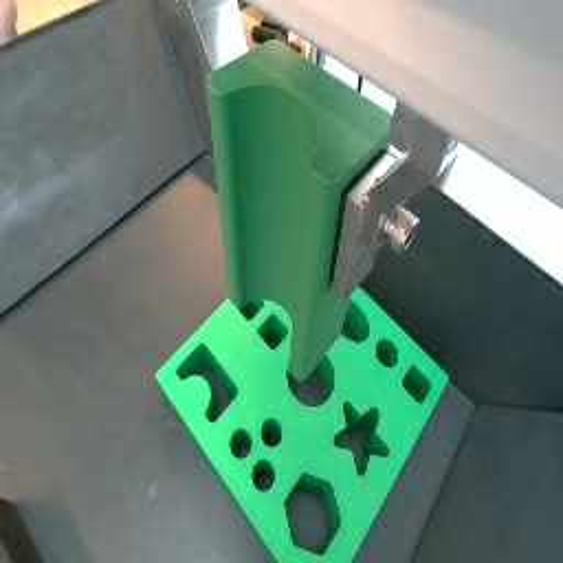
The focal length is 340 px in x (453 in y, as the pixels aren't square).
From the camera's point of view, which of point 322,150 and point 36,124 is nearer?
point 322,150

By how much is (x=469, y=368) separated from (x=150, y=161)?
0.497 m

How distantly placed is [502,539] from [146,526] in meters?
0.340

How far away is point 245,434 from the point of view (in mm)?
352

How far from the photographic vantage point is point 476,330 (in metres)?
0.388

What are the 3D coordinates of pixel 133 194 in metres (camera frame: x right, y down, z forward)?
(-0.216, -0.100, 0.520)

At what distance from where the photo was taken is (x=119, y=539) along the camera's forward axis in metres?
0.341

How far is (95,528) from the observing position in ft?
1.128

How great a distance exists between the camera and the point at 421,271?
0.411 m

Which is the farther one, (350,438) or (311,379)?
(311,379)

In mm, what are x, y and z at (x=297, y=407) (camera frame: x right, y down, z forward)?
(24, 99, 357)

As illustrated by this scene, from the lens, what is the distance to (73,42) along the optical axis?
47.4 cm

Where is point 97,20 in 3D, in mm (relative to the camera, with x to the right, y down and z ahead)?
(-254, -281, 488)

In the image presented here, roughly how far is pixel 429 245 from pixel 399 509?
221 millimetres

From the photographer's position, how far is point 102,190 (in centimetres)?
49.6

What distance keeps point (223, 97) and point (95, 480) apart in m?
0.358

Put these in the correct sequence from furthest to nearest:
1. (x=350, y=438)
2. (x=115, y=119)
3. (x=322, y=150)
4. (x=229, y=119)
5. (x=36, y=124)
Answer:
(x=115, y=119) → (x=36, y=124) → (x=350, y=438) → (x=229, y=119) → (x=322, y=150)

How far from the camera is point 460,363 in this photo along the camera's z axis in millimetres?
415

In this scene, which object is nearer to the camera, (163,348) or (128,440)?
(128,440)

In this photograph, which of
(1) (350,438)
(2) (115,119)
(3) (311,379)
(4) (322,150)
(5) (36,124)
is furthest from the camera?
(2) (115,119)

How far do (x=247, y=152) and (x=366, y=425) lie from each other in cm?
31.5

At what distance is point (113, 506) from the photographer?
35.3 cm

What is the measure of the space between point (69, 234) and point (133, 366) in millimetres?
178
